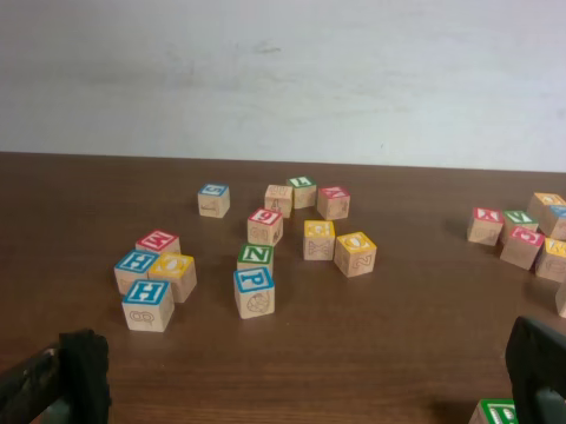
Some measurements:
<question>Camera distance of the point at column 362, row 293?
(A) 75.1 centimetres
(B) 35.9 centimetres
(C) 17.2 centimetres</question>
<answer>B</answer>
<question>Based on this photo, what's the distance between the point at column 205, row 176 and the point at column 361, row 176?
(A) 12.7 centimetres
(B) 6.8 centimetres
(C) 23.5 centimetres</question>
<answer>C</answer>
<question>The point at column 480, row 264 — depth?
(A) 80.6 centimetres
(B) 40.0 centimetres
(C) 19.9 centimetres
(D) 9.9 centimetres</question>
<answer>B</answer>
